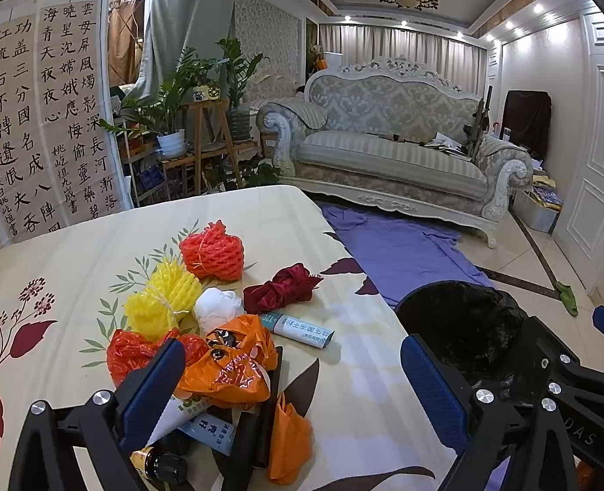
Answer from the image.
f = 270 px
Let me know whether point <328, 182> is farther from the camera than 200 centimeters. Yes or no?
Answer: No.
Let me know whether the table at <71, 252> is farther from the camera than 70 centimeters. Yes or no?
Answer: No.
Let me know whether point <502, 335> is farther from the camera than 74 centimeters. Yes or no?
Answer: No.
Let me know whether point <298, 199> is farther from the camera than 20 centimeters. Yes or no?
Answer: Yes.
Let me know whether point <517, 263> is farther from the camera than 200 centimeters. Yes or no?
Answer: No.
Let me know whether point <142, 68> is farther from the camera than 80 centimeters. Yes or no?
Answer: Yes.
